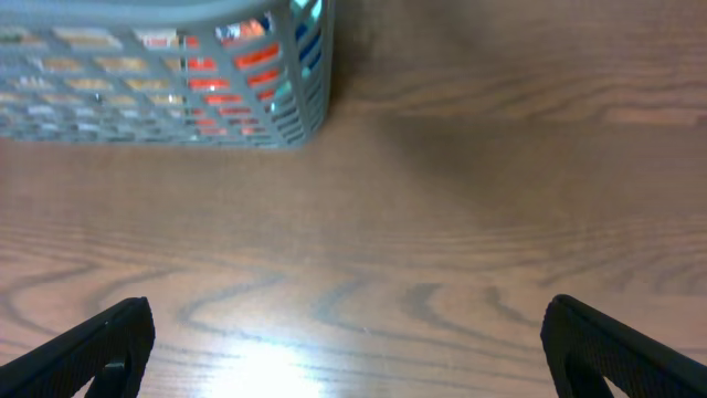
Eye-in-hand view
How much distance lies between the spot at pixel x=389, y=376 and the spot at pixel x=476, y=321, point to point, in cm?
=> Around 10.0 centimeters, point to point.
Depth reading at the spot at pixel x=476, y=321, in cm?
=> Close to 34.9 centimeters.
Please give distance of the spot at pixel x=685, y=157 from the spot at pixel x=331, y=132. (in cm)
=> Approximately 37.6 centimeters.
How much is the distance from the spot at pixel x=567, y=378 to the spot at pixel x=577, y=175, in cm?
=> Straight line: 35.3 centimeters.
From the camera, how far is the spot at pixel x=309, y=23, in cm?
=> Maybe 18.9 centimeters.
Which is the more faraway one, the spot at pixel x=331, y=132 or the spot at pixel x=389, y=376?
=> The spot at pixel x=331, y=132 is further away.
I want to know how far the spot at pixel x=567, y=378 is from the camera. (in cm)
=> About 8.5 centimeters from the camera.
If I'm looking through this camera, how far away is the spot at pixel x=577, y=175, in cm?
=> Looks like 37.6 centimeters.
